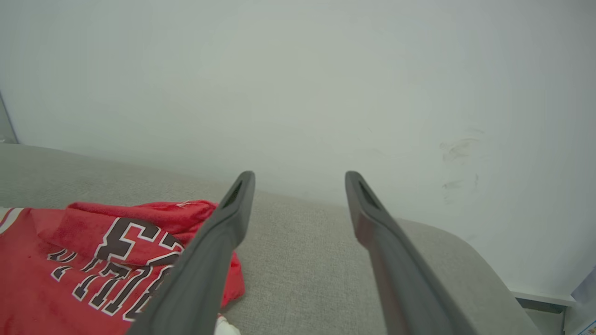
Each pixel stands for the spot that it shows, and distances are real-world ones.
- I'm wondering how far point (423, 269) is from point (101, 309).
- 278 millimetres
- Who is nearer to the camera, point (339, 174) or point (101, 309)?
- point (101, 309)
- camera to point (438, 151) distance pls
- 550 millimetres
